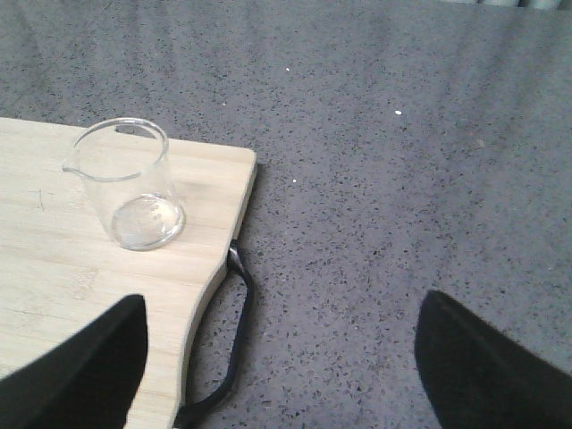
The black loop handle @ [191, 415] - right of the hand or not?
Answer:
nope
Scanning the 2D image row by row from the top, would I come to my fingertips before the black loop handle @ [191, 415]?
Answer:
yep
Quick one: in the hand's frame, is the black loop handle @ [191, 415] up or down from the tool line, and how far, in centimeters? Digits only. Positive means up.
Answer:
-8.7
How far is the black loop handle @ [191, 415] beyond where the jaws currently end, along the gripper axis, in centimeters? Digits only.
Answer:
5.4
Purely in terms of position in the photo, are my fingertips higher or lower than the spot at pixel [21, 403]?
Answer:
higher
